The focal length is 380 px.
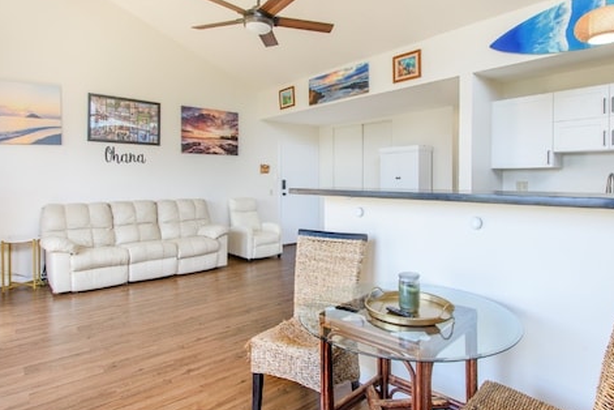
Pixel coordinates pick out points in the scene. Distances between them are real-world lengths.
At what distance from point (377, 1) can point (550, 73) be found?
198 cm

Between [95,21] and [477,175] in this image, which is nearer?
[477,175]

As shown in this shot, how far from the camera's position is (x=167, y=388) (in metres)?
2.26

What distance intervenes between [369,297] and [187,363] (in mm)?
1577

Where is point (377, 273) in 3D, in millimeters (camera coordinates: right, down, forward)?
(402, 389, 2151)

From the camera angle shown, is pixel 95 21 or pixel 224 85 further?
pixel 224 85

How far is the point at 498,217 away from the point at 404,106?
13.6ft

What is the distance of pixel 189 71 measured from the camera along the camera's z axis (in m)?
5.86

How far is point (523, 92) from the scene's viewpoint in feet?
13.9

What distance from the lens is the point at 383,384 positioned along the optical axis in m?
1.91

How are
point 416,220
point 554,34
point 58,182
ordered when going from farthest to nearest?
point 58,182, point 554,34, point 416,220

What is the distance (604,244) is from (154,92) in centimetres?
562

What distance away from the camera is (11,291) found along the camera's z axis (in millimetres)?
4289

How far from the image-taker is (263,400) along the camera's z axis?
216 centimetres

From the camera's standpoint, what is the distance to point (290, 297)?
4.01 m

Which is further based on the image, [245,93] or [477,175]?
[245,93]

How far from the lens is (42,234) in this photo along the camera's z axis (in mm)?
4502

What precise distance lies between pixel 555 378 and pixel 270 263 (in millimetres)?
4453

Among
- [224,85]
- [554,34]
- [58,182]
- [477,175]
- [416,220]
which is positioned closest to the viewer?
[416,220]

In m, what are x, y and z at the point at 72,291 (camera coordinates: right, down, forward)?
(-2.60, 0.96, 4.21)

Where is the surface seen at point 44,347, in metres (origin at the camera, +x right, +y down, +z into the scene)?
(-1.96, 1.07, 2.83)

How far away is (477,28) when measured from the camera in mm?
3765

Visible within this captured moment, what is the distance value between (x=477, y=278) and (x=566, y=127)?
9.05 ft
